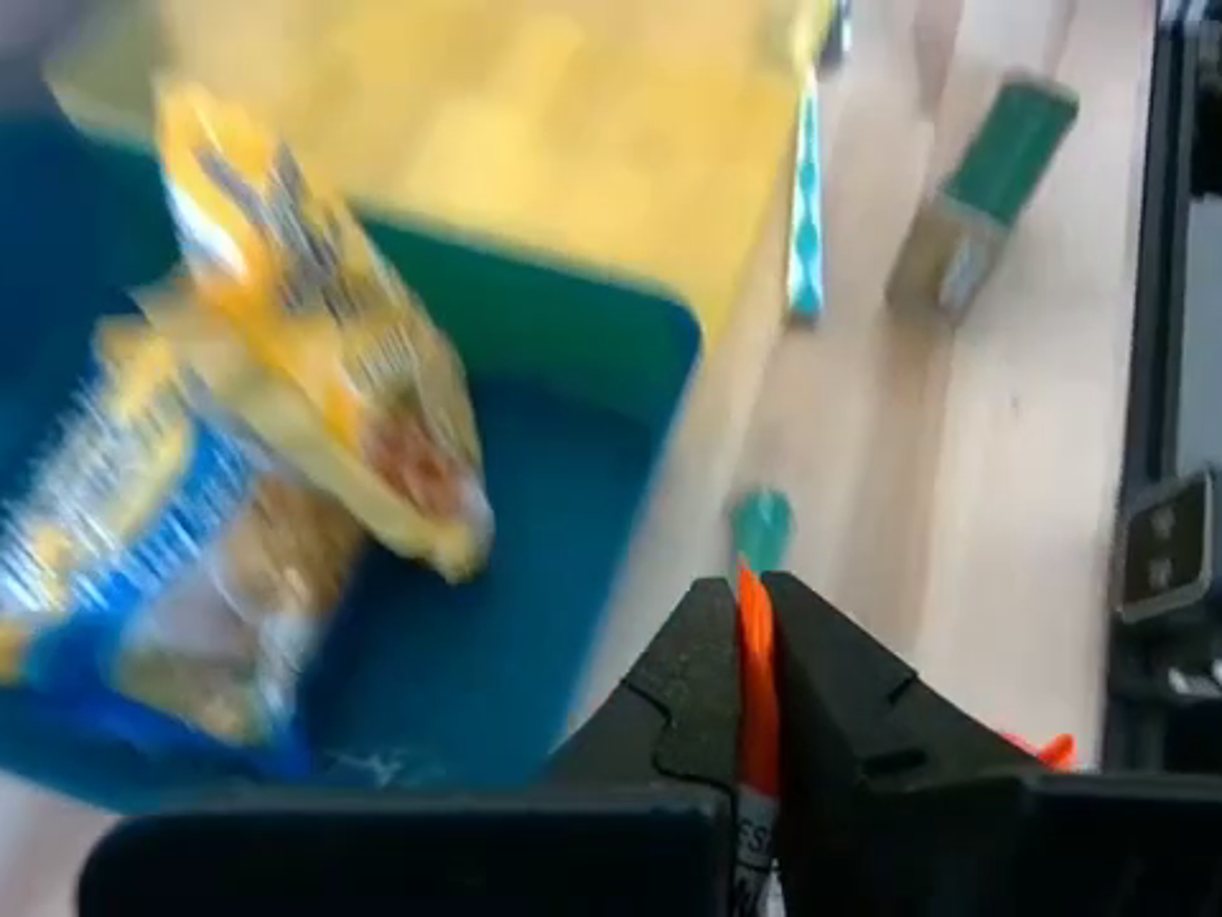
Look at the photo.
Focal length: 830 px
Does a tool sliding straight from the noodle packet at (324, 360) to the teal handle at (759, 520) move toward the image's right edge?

Yes

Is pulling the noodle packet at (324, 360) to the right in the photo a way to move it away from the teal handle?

No

